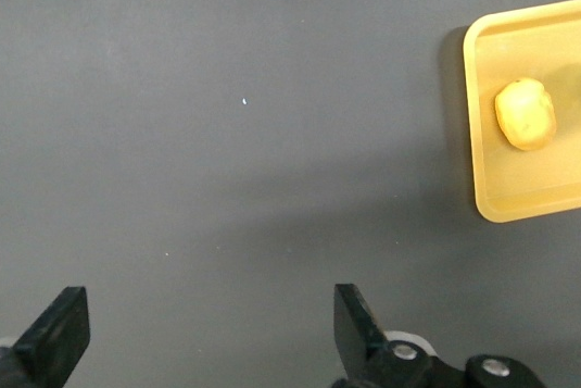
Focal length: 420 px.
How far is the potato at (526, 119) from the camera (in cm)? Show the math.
Real size ≈ 8.9 cm
Edge pixels: (517, 79), (534, 149)
Size in the image = √((534 − 517)² + (149 − 79)²) = 72 px
Depth = focal length × real size ÷ size in the image = 420 × 8.9 ÷ 72 = 51.9 cm
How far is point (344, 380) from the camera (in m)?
0.087
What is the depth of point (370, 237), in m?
0.568
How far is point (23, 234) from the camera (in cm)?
53.4
